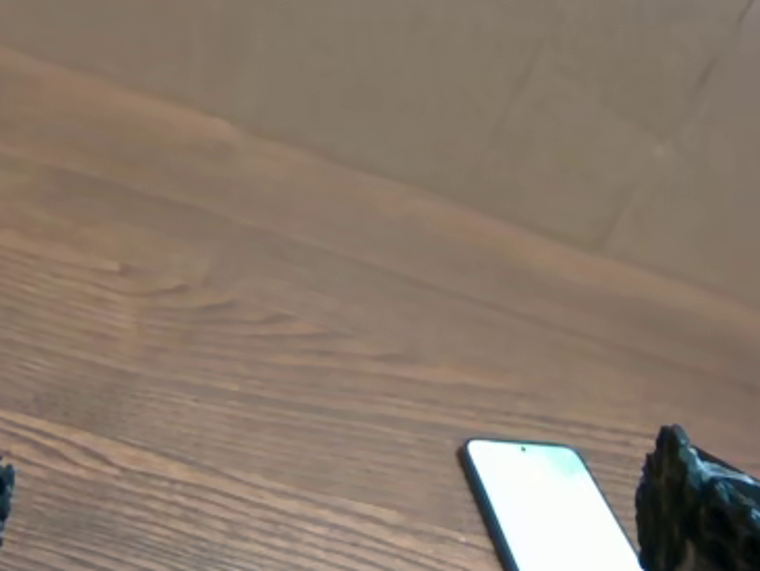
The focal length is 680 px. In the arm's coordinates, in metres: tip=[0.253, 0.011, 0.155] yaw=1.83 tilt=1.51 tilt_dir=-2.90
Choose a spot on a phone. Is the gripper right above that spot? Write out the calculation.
Phone: at (567, 555)
Going straight down, the gripper lands: below the image
Error right in the image ~ 0.179 m
Error up in the image ~ 0.133 m
Image right, in the arm's axes = (cos(yaw), sin(yaw)) = (cos(1.83), sin(1.83)) = (-0.256, 0.967)
Image up, in the arm's axes = (-sin(yaw), cos(yaw)) = (-0.967, -0.256)
Move = error right * image right + error up * image up = 0.179 * (-0.256, 0.967) + 0.133 * (-0.967, -0.256) = (-0.174, 0.139) m
Target = tip + move = (0.253, 0.011) + (-0.174, 0.139) = (0.079, 0.150) m
Distance to move = sqrt((-0.174)**2 + 0.139**2) = 0.223 m
Lined up (within 0.02 m)? 0.223 >= 0.02, so no
